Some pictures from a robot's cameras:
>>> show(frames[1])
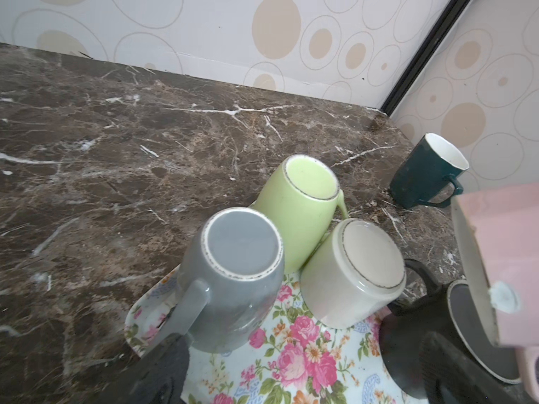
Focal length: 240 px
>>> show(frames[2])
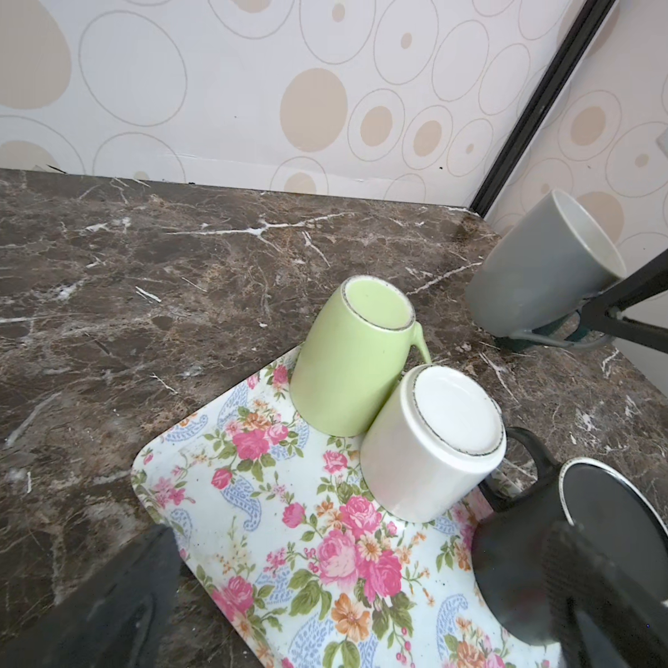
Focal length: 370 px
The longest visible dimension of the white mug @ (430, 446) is 0.107 metres.
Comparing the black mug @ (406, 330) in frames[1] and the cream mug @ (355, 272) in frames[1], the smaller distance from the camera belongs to the cream mug.
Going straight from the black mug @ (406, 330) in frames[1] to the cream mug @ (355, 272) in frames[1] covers 0.089 metres.
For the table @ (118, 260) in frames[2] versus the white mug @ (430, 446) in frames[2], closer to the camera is the white mug.
